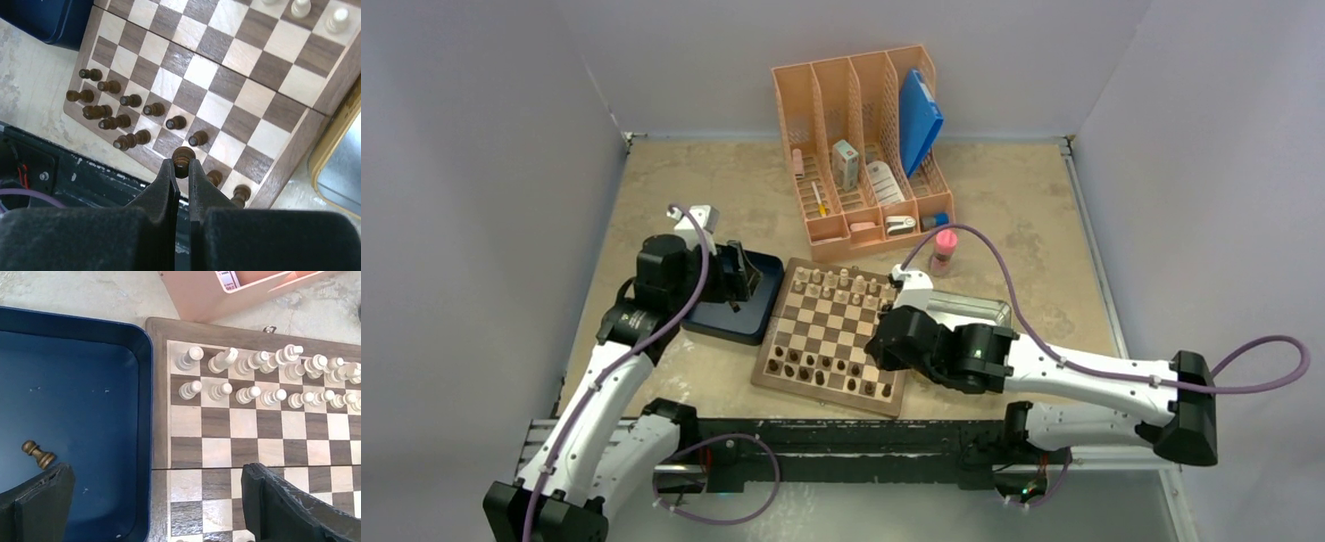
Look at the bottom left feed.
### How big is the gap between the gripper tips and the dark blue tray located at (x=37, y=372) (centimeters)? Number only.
20.2

